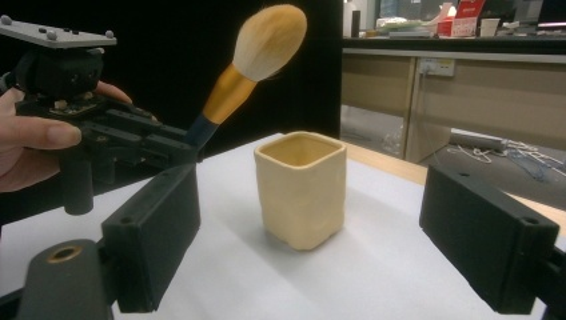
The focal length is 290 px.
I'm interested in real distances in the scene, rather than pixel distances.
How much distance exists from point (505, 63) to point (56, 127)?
1.59 metres

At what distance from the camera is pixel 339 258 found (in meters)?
0.32

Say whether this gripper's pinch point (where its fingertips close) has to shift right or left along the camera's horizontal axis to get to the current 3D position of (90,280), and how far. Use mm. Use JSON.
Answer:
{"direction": "left", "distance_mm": 43}

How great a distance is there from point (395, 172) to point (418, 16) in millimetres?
4461

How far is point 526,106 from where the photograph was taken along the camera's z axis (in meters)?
1.25

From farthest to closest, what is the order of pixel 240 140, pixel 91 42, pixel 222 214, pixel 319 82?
pixel 319 82 → pixel 240 140 → pixel 222 214 → pixel 91 42

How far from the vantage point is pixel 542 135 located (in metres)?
1.25

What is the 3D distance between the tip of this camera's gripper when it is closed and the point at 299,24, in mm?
111

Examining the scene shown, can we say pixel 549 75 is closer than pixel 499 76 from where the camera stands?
Yes

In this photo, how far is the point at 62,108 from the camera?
21.9 cm

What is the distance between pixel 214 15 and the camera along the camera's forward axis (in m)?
0.77

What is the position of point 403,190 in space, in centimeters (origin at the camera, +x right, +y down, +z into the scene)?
(17.8, 4.4, 42.6)

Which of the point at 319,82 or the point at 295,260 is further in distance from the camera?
the point at 319,82

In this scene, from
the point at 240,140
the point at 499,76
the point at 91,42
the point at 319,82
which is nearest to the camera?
the point at 91,42

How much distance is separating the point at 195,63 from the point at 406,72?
1.23 m

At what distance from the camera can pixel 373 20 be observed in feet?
14.70

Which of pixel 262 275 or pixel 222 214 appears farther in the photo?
pixel 222 214

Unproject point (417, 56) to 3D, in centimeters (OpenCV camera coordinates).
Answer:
(68.9, -52.9, 147.8)

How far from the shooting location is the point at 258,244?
0.34 metres

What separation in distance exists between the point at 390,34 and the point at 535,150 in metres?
1.30

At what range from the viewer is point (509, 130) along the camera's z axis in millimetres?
1338

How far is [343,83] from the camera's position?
75.95 inches

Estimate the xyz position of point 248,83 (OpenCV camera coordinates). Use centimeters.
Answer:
(-2.3, -5.3, 19.9)

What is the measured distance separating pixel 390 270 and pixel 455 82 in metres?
1.44

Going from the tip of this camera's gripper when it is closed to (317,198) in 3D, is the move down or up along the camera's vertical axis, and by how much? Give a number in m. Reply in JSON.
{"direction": "down", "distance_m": 0.032}

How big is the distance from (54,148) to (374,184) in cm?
38.9

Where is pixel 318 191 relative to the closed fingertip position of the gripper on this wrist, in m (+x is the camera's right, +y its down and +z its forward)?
(0.027, 0.025, 0.180)
